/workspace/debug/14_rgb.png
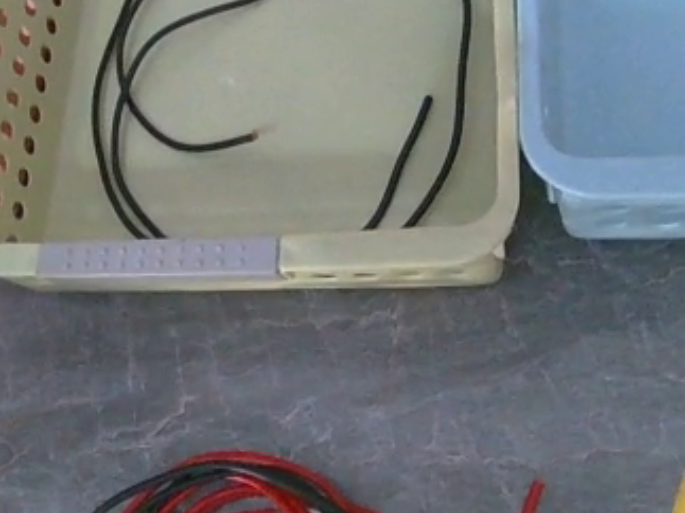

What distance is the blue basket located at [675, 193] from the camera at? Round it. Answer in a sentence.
Measured from the camera, the blue basket located at [675, 193] is 21 centimeters away.
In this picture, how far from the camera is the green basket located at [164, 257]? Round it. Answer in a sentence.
The distance from the camera to the green basket located at [164, 257] is 24 centimeters.
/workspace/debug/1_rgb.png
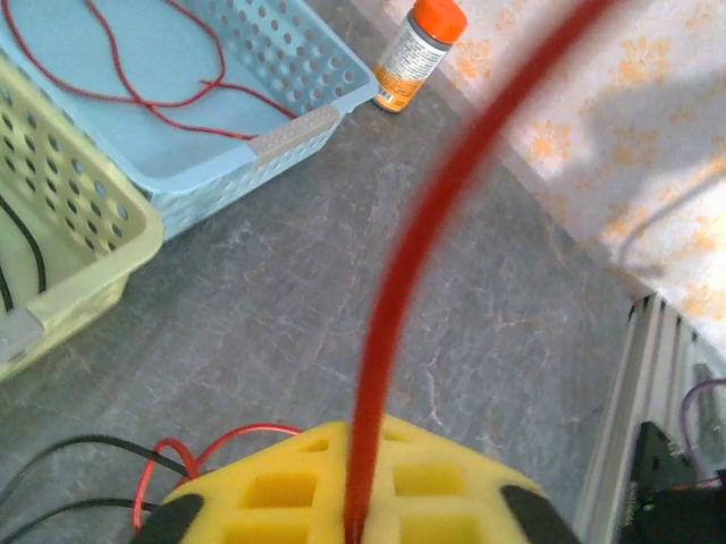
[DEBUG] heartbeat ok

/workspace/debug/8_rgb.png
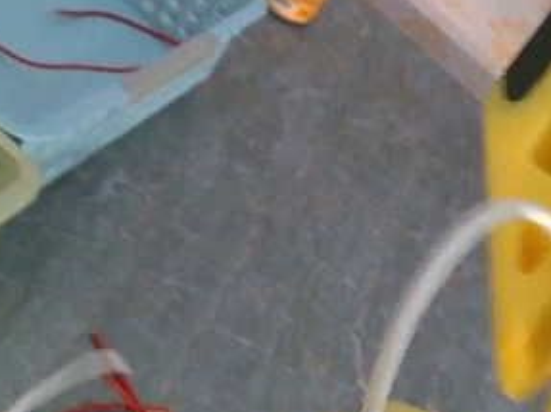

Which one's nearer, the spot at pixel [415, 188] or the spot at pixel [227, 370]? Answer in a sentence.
Between the spot at pixel [415, 188] and the spot at pixel [227, 370], the one more in the foreground is the spot at pixel [227, 370].
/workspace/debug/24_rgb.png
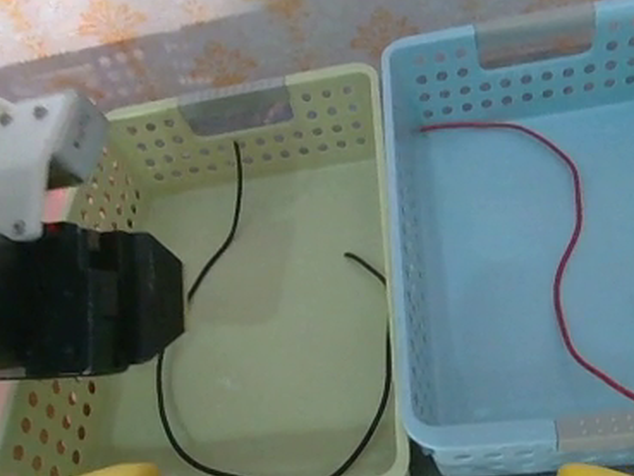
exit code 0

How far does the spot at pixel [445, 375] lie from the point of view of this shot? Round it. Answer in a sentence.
Looking through the camera, the spot at pixel [445, 375] is about 39 centimeters away.
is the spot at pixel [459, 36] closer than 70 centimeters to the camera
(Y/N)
Y.
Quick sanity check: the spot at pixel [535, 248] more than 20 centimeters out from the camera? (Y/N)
Y.
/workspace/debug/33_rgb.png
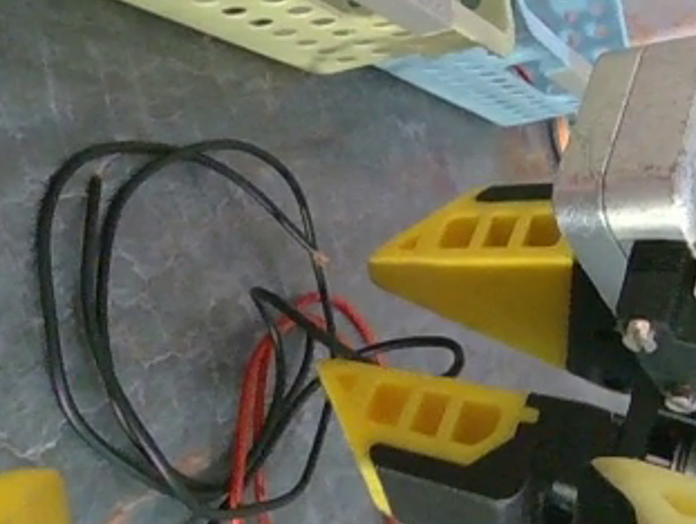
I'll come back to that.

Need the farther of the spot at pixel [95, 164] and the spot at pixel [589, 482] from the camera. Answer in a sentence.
Of the two, the spot at pixel [95, 164] and the spot at pixel [589, 482], the farther is the spot at pixel [95, 164].
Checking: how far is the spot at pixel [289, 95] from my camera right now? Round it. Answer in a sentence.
The camera's distance to the spot at pixel [289, 95] comes out to 34 centimeters.
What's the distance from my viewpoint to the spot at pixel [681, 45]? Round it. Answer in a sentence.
The spot at pixel [681, 45] appears at a camera distance of 15 centimeters.
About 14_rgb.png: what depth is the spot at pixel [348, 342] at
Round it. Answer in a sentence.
Relative to the camera, the spot at pixel [348, 342] sits at a depth of 31 centimeters.
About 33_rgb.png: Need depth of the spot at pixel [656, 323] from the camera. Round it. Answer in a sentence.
The range from the camera to the spot at pixel [656, 323] is 15 centimeters.
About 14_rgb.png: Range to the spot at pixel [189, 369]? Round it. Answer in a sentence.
The spot at pixel [189, 369] appears at a camera distance of 32 centimeters.
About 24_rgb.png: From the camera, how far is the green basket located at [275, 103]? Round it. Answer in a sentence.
The camera is separated from the green basket located at [275, 103] by 48 centimeters.
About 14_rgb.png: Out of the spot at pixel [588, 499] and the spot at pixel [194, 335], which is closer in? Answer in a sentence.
Depth-wise, of the spot at pixel [588, 499] and the spot at pixel [194, 335], the nearer is the spot at pixel [588, 499].
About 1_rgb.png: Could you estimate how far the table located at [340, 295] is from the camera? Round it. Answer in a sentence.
The range from the camera to the table located at [340, 295] is 33 centimeters.
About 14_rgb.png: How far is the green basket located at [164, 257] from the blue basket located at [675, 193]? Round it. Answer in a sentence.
From the green basket located at [164, 257] to the blue basket located at [675, 193] it is 14 centimeters.
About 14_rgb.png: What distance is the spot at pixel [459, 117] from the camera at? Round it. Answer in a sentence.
In camera coordinates, the spot at pixel [459, 117] has a depth of 31 centimeters.
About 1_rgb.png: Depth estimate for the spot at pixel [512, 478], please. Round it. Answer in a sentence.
The distance from the camera to the spot at pixel [512, 478] is 6 centimeters.
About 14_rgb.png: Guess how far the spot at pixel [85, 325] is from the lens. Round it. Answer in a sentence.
The distance between the lens and the spot at pixel [85, 325] is 34 centimeters.
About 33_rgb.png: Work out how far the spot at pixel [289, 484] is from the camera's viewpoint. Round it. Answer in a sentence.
The spot at pixel [289, 484] is at a depth of 30 centimeters.
